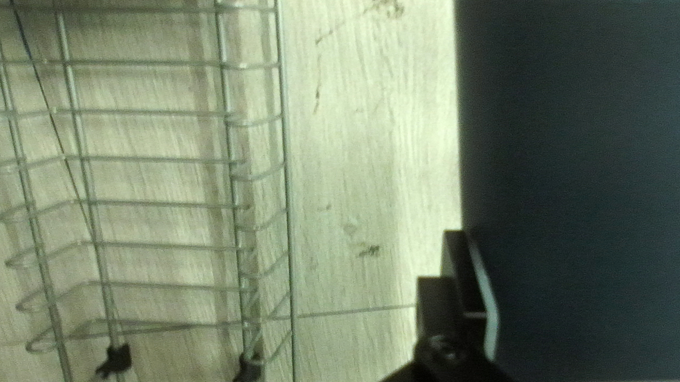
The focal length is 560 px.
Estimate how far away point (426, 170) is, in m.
0.319
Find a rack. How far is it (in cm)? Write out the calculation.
Position in the image: (150, 227)
Edge pixels: (7, 266), (289, 254)
Apparent size = √((289 − 7)² + (266 − 254)²) = 282 px
Physical size ≈ 18.3 cm
Distance from the camera = focal length × physical size / apparent size = 560 × 18.3 / 282 = 36.3 cm
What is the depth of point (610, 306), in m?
0.111
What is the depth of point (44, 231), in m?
0.352
